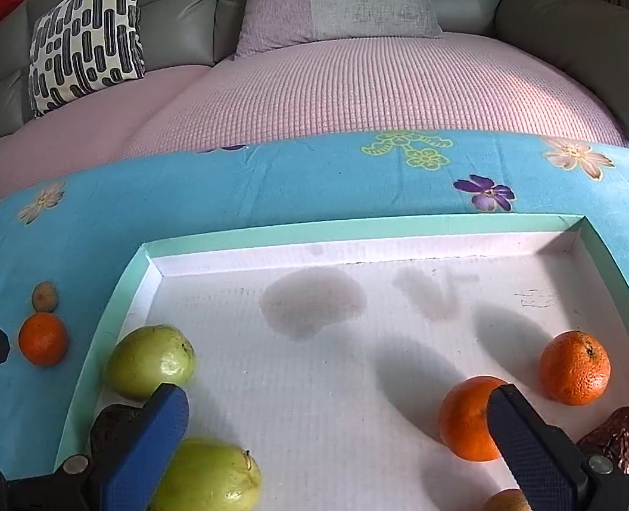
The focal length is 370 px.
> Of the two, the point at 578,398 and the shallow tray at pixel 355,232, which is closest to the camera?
The point at 578,398.
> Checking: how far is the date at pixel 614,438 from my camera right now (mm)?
98 mm.
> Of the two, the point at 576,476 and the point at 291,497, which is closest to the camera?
The point at 576,476.
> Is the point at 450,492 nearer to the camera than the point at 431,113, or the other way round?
The point at 450,492.
